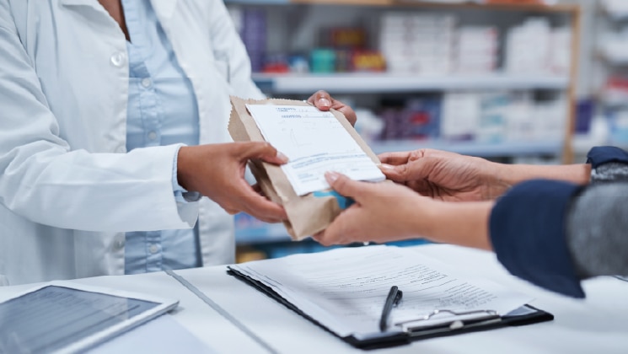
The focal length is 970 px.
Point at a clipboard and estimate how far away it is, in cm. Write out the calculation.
Location: (416, 332)
Opposite edges: (227, 271), (550, 319)
Size in the image = √((550 - 227)² + (319 - 271)²) = 327 px
Real size ≈ 32.3 cm
Distance = focal length × real size / size in the image = 970 × 32.3 / 327 = 95.8 cm
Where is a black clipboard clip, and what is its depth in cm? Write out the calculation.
Location: (449, 324)
Opposite edges: (394, 325), (501, 316)
Size in the image = √((501 - 394)² + (325 - 316)²) = 107 px
Real size ≈ 10.5 cm
Distance = focal length × real size / size in the image = 970 × 10.5 / 107 = 95.2 cm
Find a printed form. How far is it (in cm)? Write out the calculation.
Location: (369, 286)
Opposite edges: (233, 268), (531, 298)
Size in the image = √((531 - 233)² + (298 - 268)²) = 300 px
Real size ≈ 32.8 cm
Distance = focal length × real size / size in the image = 970 × 32.8 / 300 = 106.1 cm
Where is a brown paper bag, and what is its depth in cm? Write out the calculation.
Location: (277, 180)
Opposite edges: (232, 96), (324, 227)
Size in the image = √((324 - 232)² + (227 - 96)²) = 160 px
Real size ≈ 16.7 cm
Distance = focal length × real size / size in the image = 970 × 16.7 / 160 = 101.2 cm
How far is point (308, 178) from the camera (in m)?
1.026
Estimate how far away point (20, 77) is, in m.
1.133
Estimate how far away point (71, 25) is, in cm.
122.0
